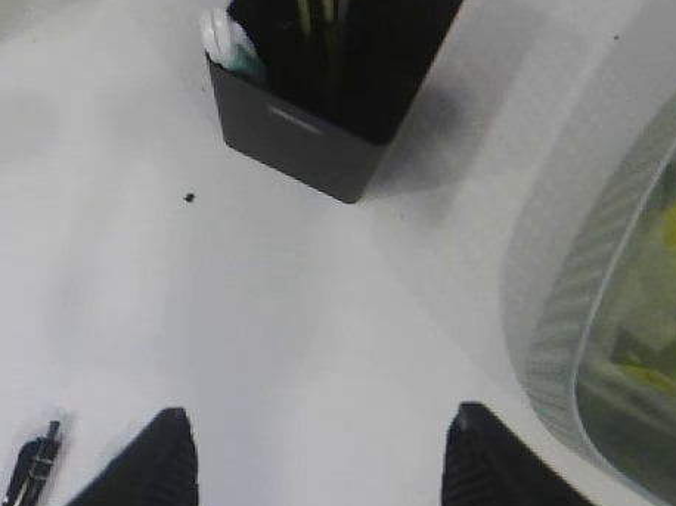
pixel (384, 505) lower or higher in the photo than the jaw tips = lower
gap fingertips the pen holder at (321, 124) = 16.2 cm
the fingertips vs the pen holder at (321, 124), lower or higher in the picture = lower
